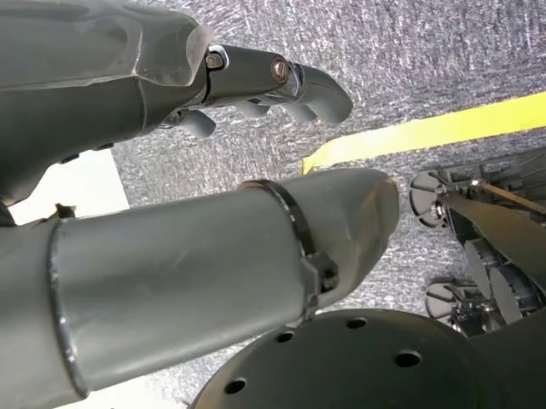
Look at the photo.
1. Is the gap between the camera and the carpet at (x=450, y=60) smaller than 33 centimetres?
Nope
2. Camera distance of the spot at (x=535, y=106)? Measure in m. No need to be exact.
0.42 metres
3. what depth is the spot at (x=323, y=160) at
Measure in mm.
596 millimetres
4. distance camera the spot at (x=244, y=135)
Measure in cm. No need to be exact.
66 centimetres
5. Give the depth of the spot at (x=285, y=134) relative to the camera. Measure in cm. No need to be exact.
61 centimetres
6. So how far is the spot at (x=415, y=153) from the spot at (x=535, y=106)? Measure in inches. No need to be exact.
6 inches
